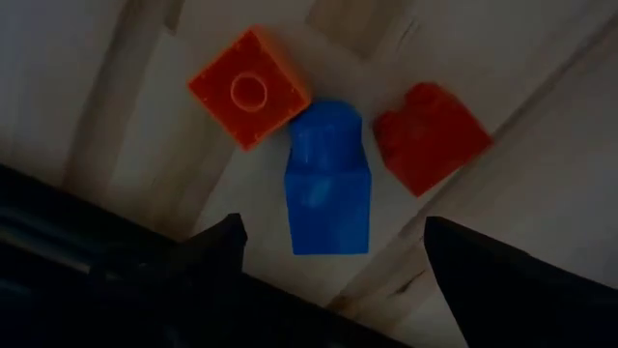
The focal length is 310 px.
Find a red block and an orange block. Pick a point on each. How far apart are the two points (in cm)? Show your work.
Red block: pixel (432, 136), depth ~ 10.6 cm
Orange block: pixel (249, 88), depth ~ 10.8 cm
Difference in the image plane ~ 6.5 cm
Depth difference = 10.8 - 10.6 = 0.2 cm
Total distance = sqrt(difference in the image plane**2 + depth difference**2) = sqrt(6.5**2 + 0.2**2) = 6.5 cm
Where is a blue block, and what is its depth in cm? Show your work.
Position in the image: (326, 172)
Edges: (285, 177), (370, 177)
Apparent size = 370 - 285 = 85 px
Actual size ~ 3.0 cm
Distance from the camera = focal length * actual size / apparent size = 310 * 3.0 / 85 = 10.9 cm
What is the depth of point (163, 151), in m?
0.14
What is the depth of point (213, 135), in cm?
14.0
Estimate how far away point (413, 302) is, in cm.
18.7
